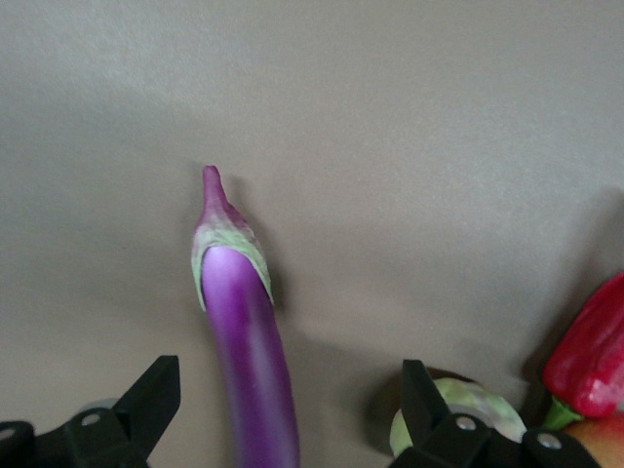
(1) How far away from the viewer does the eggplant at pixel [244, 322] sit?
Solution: 19.4 cm
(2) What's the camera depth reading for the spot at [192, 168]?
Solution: 21.2 cm
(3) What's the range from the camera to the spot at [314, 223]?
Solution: 22.0 cm
